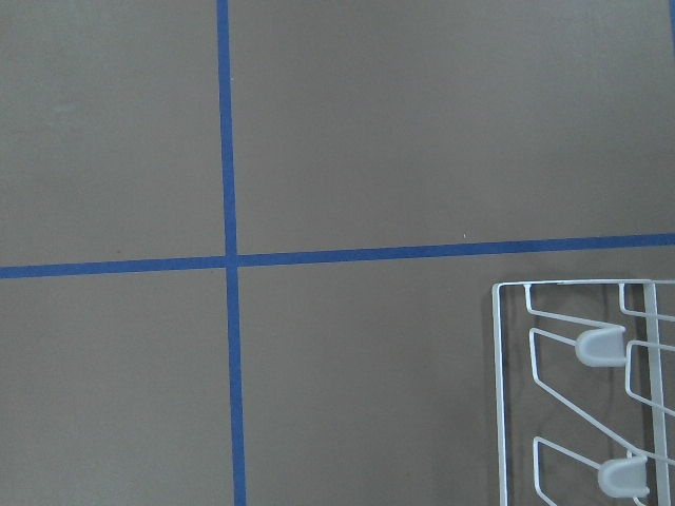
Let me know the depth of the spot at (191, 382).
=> 42 centimetres.
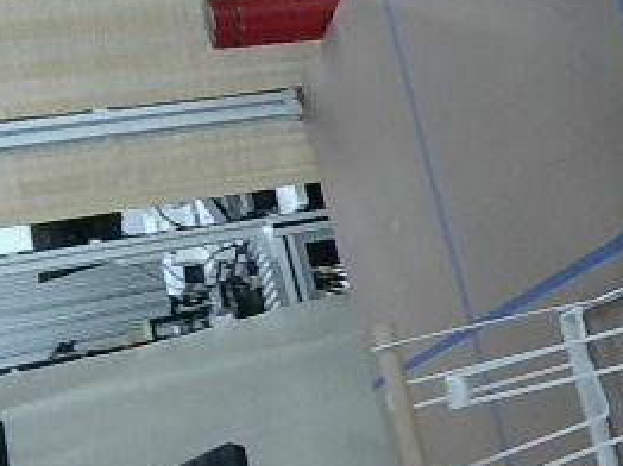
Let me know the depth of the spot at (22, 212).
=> 189 centimetres.
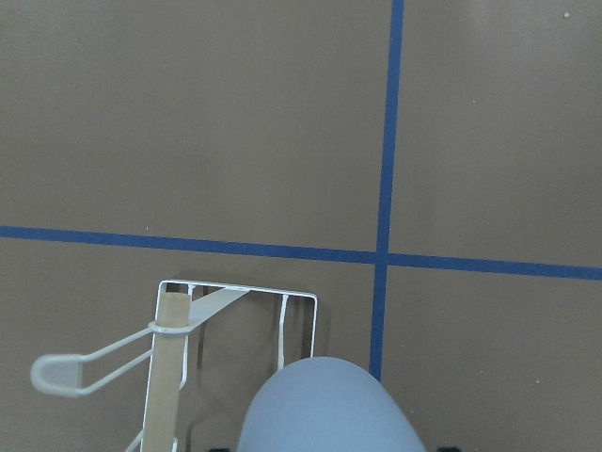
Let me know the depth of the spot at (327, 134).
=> 37 centimetres.
